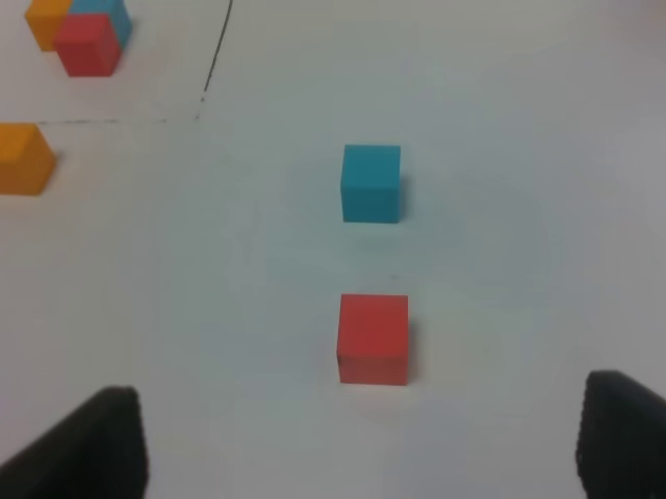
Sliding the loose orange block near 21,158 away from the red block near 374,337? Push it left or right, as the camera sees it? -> Left
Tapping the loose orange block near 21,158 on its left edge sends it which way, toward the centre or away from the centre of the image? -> Toward the centre
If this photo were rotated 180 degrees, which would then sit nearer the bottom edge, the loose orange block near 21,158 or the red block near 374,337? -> The loose orange block
